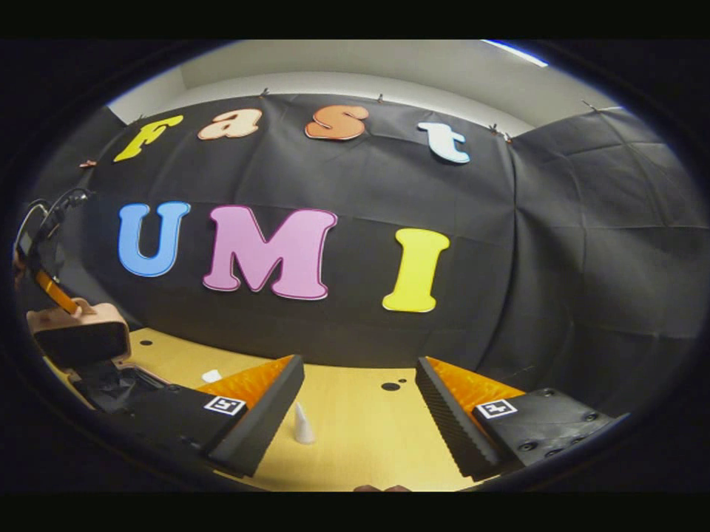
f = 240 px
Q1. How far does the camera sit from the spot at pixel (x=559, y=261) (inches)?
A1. 25.6 inches

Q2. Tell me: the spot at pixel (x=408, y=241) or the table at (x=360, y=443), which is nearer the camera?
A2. the table at (x=360, y=443)

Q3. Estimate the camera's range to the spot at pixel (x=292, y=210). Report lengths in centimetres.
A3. 68.8 centimetres

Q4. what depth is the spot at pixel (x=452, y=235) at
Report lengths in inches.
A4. 30.3 inches

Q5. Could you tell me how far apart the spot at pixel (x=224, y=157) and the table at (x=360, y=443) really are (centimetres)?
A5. 103.5 centimetres

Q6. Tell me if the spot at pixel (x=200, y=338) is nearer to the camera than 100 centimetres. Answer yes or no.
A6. yes

